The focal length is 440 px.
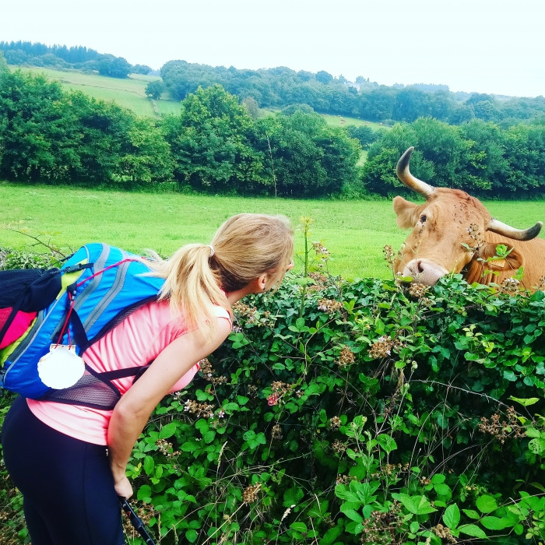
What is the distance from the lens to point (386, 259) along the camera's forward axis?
3047 millimetres

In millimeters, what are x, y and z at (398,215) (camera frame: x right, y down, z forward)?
(1931, -879, 6781)

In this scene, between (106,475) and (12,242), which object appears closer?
(106,475)

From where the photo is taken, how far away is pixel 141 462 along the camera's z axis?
2.92m

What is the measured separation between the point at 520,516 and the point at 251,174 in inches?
1293

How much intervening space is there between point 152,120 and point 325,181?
21261 mm

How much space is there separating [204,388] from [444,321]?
1795mm

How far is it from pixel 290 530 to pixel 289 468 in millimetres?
494

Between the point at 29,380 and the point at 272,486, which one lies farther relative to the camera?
the point at 272,486

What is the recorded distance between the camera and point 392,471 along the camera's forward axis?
246 centimetres

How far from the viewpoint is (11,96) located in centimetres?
3541

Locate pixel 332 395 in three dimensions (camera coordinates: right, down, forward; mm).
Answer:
(407, 844, 3020)

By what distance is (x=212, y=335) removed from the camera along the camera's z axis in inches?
69.5

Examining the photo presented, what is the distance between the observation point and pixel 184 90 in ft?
147

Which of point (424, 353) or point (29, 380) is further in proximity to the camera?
point (424, 353)

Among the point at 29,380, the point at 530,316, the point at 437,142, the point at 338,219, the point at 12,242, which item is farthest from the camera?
the point at 437,142

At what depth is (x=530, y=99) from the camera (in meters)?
31.4

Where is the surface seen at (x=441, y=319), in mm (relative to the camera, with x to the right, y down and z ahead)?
(1085, 303, 2844)

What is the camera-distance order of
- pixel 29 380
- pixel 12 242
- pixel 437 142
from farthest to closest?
pixel 437 142 → pixel 12 242 → pixel 29 380

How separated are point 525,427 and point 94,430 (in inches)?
85.8

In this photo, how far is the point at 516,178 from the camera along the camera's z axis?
25047mm

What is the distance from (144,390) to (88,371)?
0.89 feet

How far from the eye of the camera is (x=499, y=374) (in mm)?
2617
